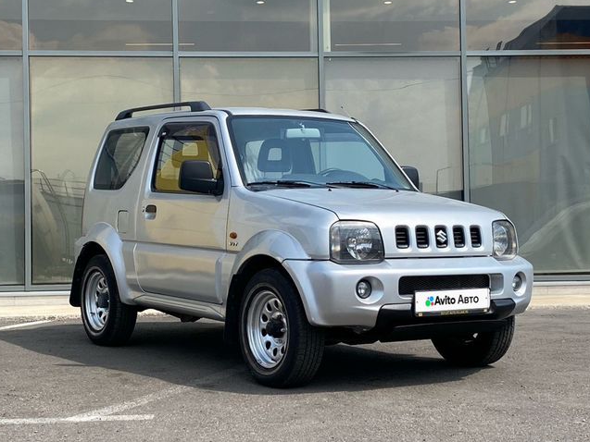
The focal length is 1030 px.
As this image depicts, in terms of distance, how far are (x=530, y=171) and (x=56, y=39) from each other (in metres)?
6.20

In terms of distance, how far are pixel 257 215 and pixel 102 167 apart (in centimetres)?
264

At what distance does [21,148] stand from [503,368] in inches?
288

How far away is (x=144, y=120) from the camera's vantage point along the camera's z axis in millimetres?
8561

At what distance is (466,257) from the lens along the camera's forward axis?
665 cm

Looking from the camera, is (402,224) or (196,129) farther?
(196,129)

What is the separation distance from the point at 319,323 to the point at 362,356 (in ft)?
6.72

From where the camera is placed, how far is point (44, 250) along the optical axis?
12541 millimetres

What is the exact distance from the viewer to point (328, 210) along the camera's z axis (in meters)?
6.39

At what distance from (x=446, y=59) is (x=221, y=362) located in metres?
6.60

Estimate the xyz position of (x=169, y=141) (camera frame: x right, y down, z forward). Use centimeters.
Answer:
(-100, -64, 815)

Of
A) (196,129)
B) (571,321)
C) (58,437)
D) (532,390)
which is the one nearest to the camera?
(58,437)

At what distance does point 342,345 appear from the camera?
8.98m

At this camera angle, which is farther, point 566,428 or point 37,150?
point 37,150

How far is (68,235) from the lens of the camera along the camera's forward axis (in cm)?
1260

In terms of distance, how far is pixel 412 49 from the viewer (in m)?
13.1

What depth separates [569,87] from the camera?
13255mm

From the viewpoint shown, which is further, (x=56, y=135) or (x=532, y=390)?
(x=56, y=135)

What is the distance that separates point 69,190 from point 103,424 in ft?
24.3

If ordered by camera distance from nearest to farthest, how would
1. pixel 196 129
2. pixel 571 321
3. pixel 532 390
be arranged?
pixel 532 390 < pixel 196 129 < pixel 571 321

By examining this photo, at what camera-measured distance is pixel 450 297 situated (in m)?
6.43

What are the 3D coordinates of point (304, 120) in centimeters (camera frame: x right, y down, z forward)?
(7, -78, 792)

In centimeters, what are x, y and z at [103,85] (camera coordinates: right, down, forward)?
(-237, -168, 1270)
